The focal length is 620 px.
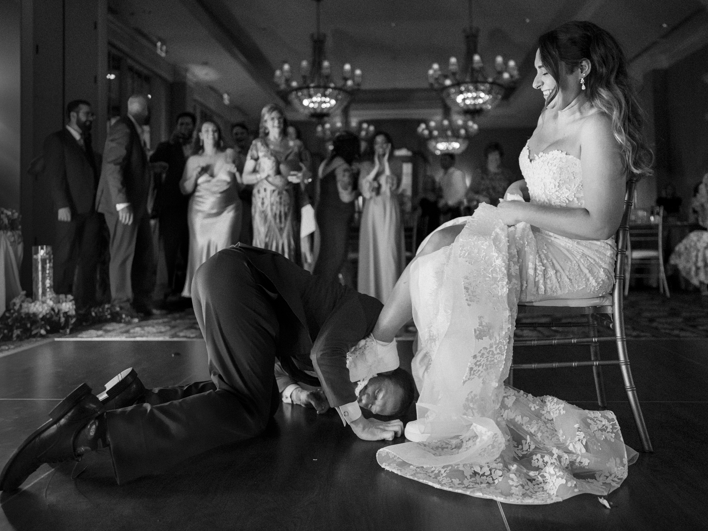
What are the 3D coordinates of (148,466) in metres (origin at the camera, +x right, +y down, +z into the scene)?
(-0.44, 0.43, 1.34)

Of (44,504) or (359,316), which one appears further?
(359,316)

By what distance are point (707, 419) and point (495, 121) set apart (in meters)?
12.7

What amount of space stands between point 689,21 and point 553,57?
819 centimetres

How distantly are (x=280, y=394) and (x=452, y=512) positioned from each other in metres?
1.04

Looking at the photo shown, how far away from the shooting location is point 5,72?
4.77 meters

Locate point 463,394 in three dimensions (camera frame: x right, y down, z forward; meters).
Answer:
(0.26, 0.30, 1.45)

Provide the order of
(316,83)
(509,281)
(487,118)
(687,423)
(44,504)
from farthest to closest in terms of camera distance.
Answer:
(487,118), (316,83), (687,423), (509,281), (44,504)

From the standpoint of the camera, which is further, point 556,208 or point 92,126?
point 92,126

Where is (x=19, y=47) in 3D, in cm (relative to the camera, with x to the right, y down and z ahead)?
(-258, -168, 481)

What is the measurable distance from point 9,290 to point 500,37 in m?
7.73

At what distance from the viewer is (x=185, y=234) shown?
5.62 metres

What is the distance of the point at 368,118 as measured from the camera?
46.3 feet

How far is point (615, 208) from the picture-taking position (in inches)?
61.1

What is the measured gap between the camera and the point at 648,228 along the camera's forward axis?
7500 millimetres

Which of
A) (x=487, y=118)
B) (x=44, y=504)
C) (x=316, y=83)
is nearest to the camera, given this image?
(x=44, y=504)

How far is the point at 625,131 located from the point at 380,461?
3.36 feet

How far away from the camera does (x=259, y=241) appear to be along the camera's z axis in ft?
15.5

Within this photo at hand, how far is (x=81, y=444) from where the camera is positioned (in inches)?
49.9

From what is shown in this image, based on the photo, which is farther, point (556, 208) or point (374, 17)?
point (374, 17)

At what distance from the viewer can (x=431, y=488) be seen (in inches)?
52.4

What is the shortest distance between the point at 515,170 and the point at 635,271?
6967 millimetres

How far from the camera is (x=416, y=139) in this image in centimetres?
1407
